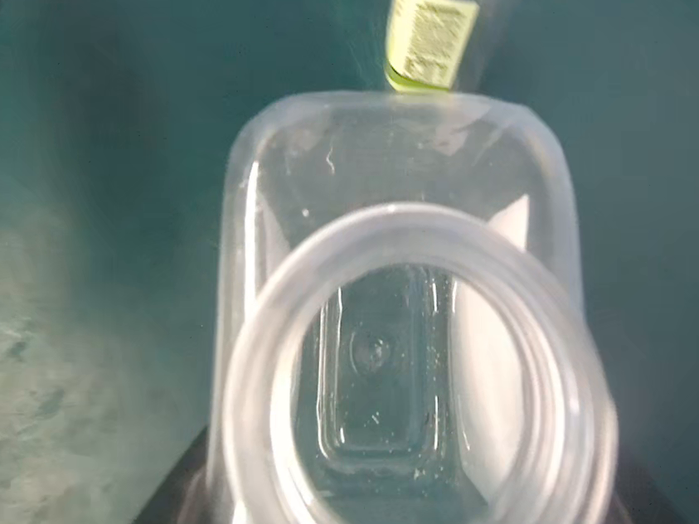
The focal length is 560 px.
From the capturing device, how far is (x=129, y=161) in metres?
0.345

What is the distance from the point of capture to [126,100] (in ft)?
1.164

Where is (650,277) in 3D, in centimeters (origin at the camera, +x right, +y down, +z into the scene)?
(18.4, 0.7, 33.8)

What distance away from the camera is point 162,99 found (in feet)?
1.168

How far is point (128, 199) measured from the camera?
33.9 centimetres

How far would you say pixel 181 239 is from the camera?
33.5 cm

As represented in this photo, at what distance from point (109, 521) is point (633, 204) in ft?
1.091

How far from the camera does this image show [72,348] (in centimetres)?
31.9

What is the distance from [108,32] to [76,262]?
148 mm

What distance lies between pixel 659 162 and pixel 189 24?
33.2 cm

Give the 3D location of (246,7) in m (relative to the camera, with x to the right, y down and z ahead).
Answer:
(-0.073, -0.169, 0.376)

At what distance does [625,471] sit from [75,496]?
0.293 m

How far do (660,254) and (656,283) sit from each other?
1.8 cm

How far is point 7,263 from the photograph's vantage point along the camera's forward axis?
328 millimetres

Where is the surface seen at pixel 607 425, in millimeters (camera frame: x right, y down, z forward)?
(31, 17, 70)

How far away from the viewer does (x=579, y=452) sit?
2.74 inches

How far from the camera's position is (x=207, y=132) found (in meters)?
0.352
